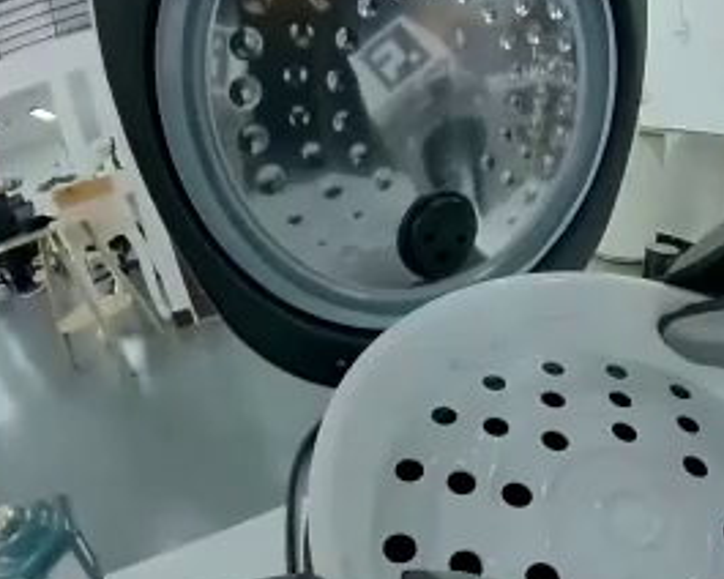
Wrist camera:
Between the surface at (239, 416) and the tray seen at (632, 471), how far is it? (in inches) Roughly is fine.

58

